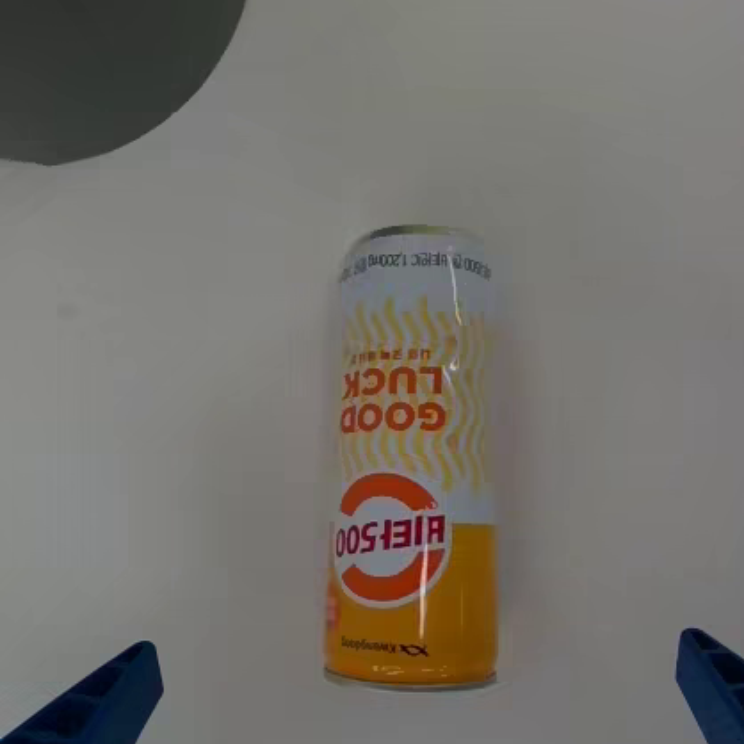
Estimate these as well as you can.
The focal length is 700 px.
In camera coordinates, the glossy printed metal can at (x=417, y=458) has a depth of 19 cm.
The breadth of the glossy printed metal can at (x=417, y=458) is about 4 cm.
